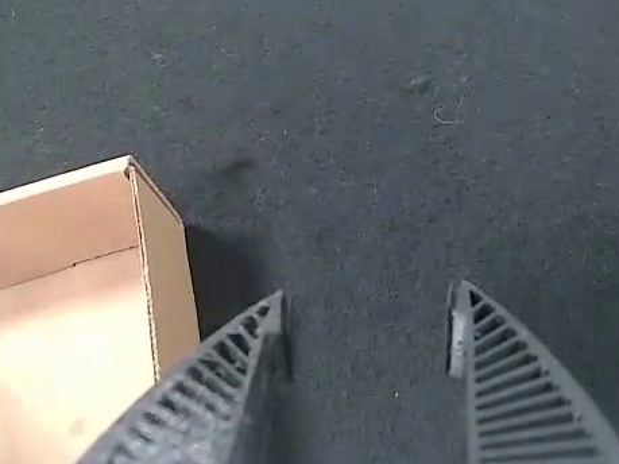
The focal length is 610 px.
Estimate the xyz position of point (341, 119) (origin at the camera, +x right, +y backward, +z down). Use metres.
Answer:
(0.015, -0.274, -0.050)

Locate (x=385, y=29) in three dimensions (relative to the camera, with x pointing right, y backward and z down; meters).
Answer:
(0.036, -0.292, -0.097)

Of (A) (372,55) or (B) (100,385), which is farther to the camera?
(A) (372,55)

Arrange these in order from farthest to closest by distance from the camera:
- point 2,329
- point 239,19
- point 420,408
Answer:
point 239,19, point 2,329, point 420,408

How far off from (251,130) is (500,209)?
0.117 m

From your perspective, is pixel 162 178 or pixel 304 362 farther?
pixel 162 178

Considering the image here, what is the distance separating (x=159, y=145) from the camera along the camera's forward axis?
289 mm

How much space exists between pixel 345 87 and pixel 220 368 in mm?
198

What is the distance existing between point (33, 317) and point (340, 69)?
0.171 m

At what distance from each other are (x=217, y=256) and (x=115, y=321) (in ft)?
0.154

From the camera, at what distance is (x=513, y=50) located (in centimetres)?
27.0

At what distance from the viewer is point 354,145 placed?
0.266m

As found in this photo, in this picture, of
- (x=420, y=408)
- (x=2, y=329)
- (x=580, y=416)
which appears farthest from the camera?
(x=2, y=329)

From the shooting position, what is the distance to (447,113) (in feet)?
0.861

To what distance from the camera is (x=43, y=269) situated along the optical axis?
0.866 ft

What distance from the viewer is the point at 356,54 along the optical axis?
289 mm

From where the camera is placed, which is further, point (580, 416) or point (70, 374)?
point (70, 374)

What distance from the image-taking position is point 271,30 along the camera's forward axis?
307mm

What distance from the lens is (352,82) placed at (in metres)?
0.282

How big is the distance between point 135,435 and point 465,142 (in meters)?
0.197

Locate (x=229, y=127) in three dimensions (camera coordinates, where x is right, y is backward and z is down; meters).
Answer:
(-0.036, -0.285, -0.048)

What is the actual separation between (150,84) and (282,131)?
0.255ft

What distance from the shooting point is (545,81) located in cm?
25.9
